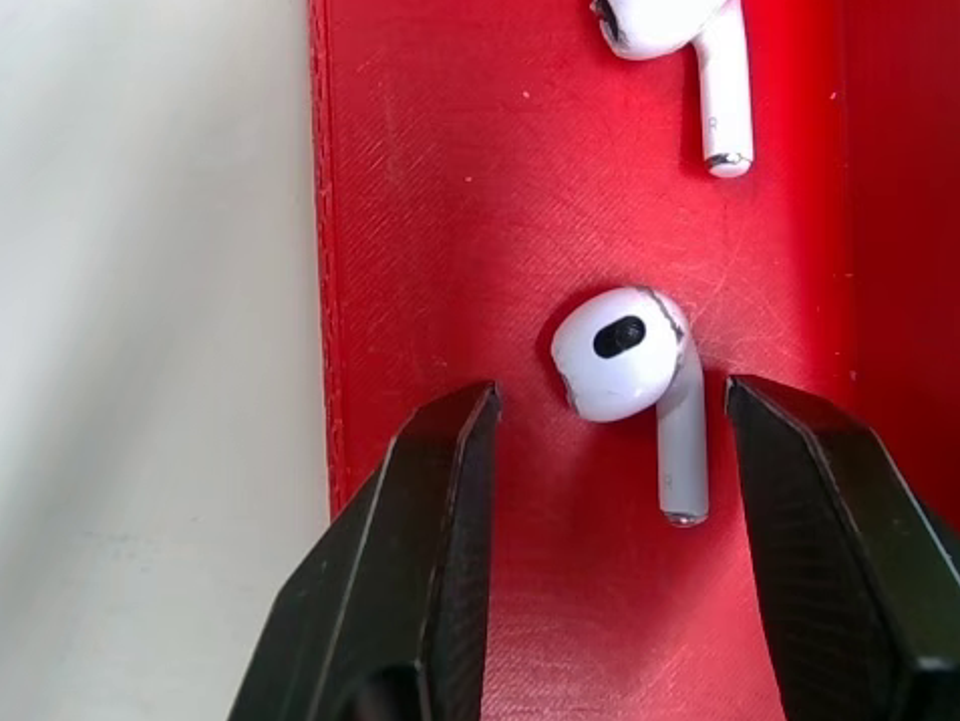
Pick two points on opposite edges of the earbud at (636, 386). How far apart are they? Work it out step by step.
Real span: about 3.3 cm
Edges: (603, 295), (687, 524)
Apparent span = sqrt((687 - 603)^2 + (524 - 295)^2) = 244 px
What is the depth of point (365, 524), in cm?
6.6
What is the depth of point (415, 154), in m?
0.11
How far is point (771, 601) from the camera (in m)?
0.08
